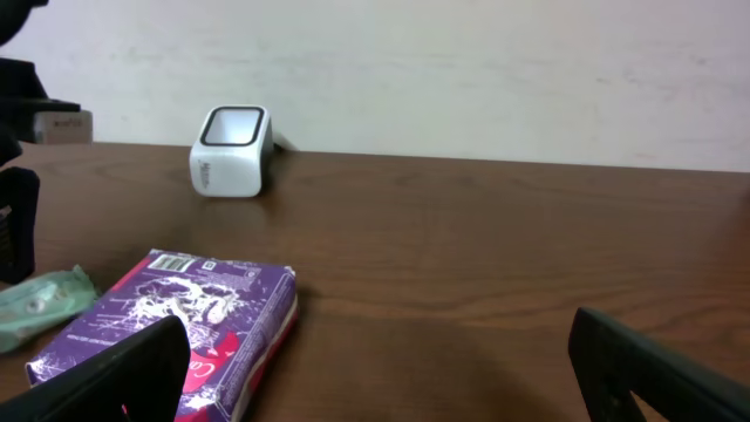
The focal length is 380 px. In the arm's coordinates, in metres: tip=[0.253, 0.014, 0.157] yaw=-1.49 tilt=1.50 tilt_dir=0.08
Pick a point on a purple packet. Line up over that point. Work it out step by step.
Purple packet: pixel (230, 281)
Going straight down, the gripper lands: below the image
Offset right in the image ≈ -0.100 m
Offset up in the image ≈ 0.143 m
Image right, in the arm's axes = (cos(yaw), sin(yaw)) = (cos(-1.49), sin(-1.49)) = (0.081, -0.997)
Image up, in the arm's axes = (-sin(yaw), cos(yaw)) = (0.997, 0.081)
Move = offset right × image right + offset up × image up = -0.100 × (0.081, -0.997) + 0.143 × (0.997, 0.081) = (0.134, 0.111) m
Target = tip + move = (0.253, 0.014) + (0.134, 0.111) = (0.387, 0.125) m
Length of the move = √(0.134² + 0.111²) = 0.174 m
Lined up before the move (within 0.02 m)? 0.174 ≥ 0.02, so no
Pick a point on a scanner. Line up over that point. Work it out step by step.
Scanner: pixel (232, 152)
Going straight down, the gripper lands: below the image
Offset right in the image ≈ -0.170 m
Offset up in the image ≈ 0.371 m
Image right, in the arm's axes = (cos(yaw), sin(yaw)) = (cos(-1.49), sin(-1.49)) = (0.081, -0.997)
Image up, in the arm's axes = (-sin(yaw), cos(yaw)) = (0.997, 0.081)
Move = offset right × image right + offset up × image up = -0.170 × (0.081, -0.997) + 0.371 × (0.997, 0.081) = (0.356, 0.200) m
Target = tip + move = (0.253, 0.014) + (0.356, 0.200) = (0.609, 0.214) m
Length of the move = √(0.356² + 0.200²) = 0.408 m
Lined up before the move (within 0.02 m)? 0.408 ≥ 0.02, so no
